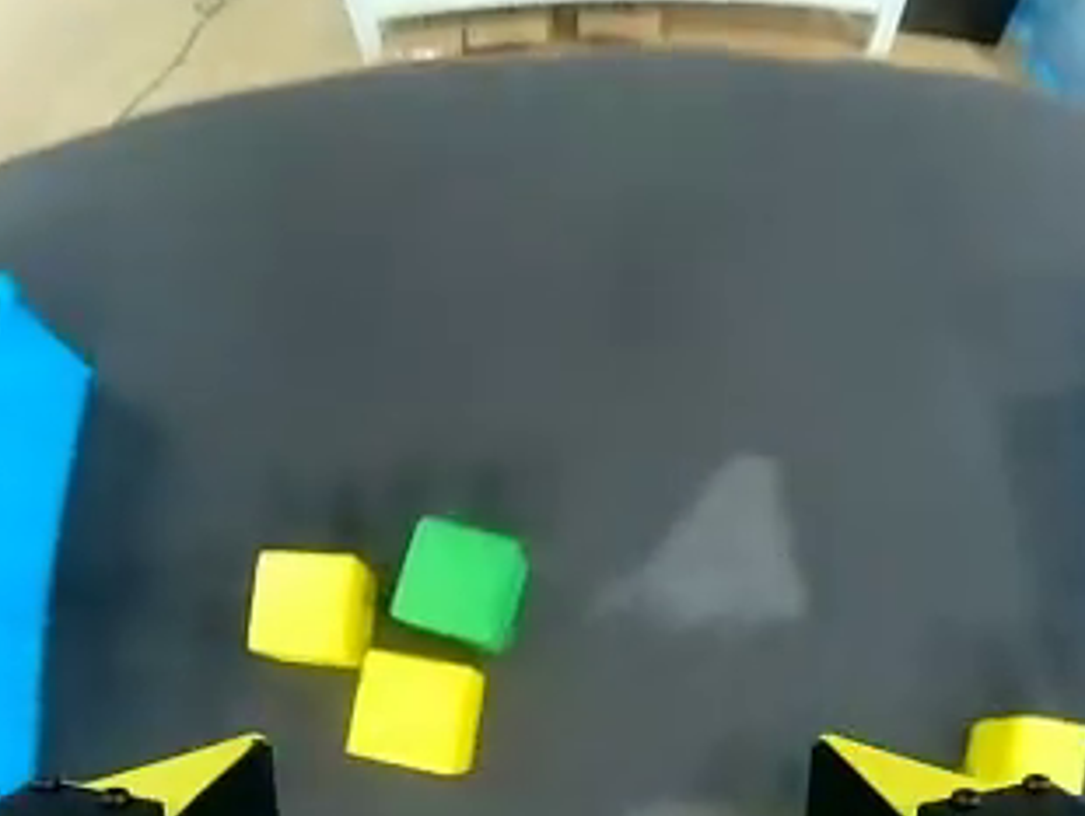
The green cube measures 0.03 m across.
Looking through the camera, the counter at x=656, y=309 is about 0.26 m away.
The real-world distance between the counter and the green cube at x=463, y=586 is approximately 0.12 m.
